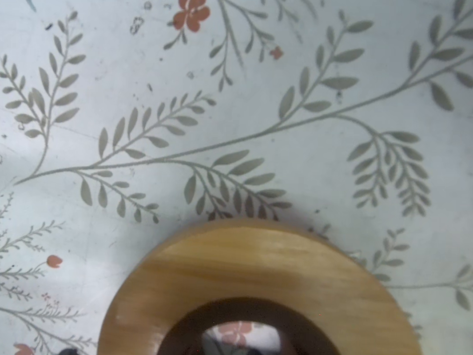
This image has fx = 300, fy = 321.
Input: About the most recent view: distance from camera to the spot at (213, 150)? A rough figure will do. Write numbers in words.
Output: Eleven centimetres
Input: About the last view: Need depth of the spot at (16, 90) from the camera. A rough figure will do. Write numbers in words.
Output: Ten centimetres
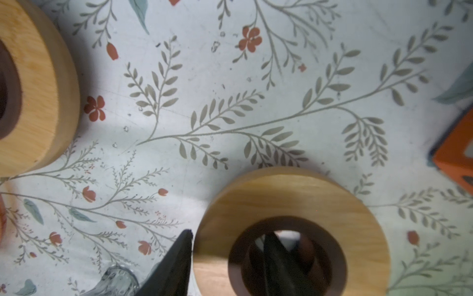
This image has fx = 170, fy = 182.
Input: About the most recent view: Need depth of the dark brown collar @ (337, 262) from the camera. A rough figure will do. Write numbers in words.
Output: Eight centimetres
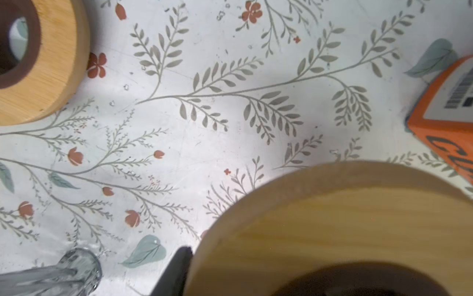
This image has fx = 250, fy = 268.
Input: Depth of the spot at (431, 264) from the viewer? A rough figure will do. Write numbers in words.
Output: Six centimetres
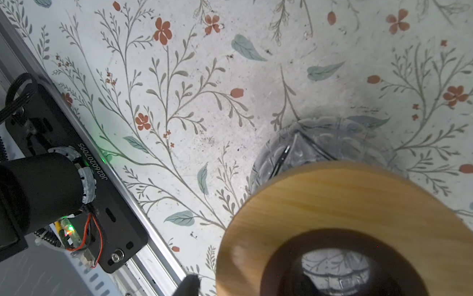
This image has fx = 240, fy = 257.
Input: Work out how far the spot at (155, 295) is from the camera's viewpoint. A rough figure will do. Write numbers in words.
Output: Twenty-seven centimetres
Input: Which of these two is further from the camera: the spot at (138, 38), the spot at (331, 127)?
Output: The spot at (138, 38)
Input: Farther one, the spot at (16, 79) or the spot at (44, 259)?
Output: The spot at (44, 259)
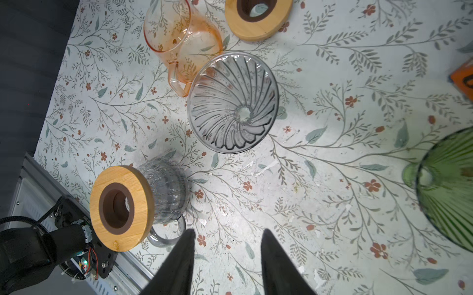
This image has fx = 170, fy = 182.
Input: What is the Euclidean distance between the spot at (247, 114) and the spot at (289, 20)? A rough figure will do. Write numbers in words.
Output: Fifteen centimetres
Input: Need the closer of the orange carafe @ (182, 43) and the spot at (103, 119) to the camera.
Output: The orange carafe @ (182, 43)
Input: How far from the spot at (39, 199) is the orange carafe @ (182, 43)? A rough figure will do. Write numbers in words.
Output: Fifty-seven centimetres
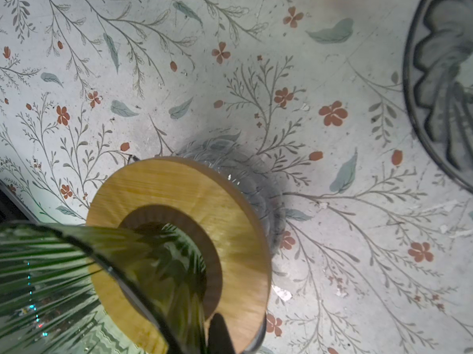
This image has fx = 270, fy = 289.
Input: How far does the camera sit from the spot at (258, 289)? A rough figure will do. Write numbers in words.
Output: Twelve centimetres
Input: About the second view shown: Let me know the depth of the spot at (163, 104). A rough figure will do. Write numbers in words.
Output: Eleven centimetres
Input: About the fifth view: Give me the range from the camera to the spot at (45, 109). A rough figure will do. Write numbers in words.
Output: Forty-seven centimetres
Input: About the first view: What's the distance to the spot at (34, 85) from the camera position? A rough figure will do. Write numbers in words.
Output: Eleven centimetres
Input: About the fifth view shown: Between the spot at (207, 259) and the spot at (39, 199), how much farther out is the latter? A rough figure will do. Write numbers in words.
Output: Sixteen centimetres
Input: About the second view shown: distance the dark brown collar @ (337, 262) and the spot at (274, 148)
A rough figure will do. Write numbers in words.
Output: Six centimetres
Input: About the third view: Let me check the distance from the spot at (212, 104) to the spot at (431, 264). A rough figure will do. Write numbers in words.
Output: Thirteen centimetres
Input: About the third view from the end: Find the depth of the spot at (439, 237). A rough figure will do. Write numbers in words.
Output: Seven centimetres
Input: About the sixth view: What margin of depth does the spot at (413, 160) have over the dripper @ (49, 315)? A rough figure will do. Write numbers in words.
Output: Eight centimetres
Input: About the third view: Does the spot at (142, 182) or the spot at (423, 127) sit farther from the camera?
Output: The spot at (142, 182)
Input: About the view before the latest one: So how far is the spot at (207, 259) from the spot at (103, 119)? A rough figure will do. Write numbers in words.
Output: Thirty-five centimetres
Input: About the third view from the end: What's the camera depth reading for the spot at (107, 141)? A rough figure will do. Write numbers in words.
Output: Twenty-five centimetres
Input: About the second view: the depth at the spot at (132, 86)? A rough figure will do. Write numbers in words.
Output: Eleven centimetres
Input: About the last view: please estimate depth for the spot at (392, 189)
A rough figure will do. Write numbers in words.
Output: Twenty centimetres
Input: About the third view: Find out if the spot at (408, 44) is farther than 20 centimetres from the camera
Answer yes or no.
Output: No
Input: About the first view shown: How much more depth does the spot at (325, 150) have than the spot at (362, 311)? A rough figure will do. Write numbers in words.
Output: Two centimetres
